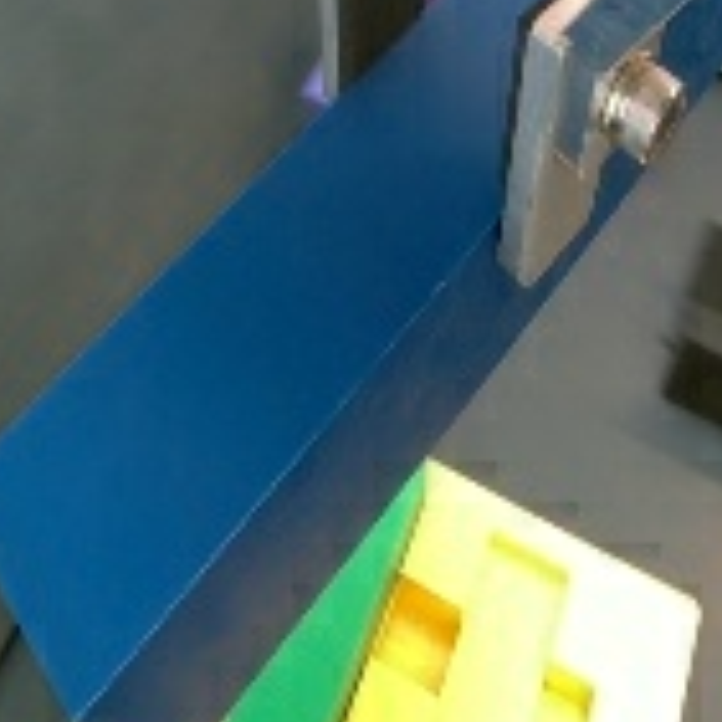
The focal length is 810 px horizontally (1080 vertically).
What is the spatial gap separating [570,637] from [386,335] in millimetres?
255

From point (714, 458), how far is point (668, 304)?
0.276 ft

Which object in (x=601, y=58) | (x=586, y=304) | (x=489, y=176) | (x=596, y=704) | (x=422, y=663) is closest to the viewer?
(x=601, y=58)

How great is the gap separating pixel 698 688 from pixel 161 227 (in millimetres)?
355

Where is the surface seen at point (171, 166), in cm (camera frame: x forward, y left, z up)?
(49.3, 11.6, 9.0)

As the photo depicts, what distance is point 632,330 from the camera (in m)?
0.496

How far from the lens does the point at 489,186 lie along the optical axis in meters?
0.156

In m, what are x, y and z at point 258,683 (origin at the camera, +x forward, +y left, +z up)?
(0.332, 0.041, -0.098)

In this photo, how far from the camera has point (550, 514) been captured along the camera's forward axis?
445 millimetres

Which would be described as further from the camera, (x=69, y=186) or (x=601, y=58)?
(x=69, y=186)

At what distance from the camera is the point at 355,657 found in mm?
336

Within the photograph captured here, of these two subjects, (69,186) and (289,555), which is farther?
(69,186)

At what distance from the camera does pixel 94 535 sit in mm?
129

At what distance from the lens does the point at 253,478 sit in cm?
13.3

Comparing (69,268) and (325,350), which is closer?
(325,350)

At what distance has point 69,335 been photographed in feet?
1.458

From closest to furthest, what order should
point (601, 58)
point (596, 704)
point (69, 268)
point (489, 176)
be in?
point (601, 58)
point (489, 176)
point (596, 704)
point (69, 268)

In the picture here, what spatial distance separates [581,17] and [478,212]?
40 mm

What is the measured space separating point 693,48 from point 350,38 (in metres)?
0.084

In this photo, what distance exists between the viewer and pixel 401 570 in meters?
0.377

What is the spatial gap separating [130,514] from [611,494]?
368 mm

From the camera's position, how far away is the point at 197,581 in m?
0.126

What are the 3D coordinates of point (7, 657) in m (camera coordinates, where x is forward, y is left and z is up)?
(0.418, 0.178, -0.112)
